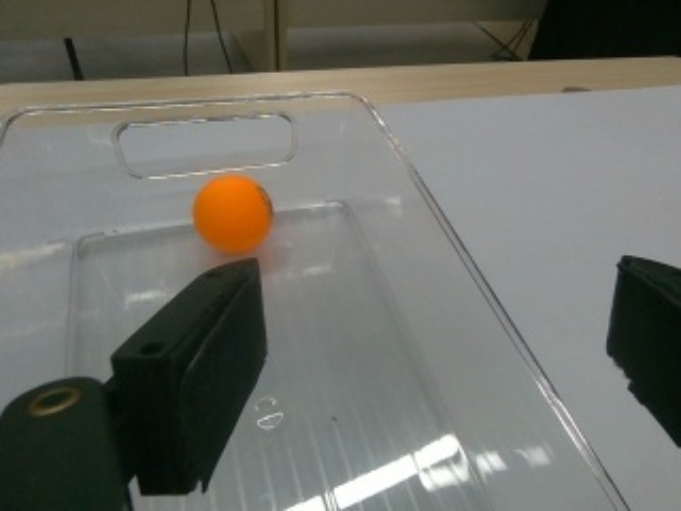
the orange table tennis ball width: 37 millimeters
sensor-to-orange table tennis ball distance: 229 millimeters
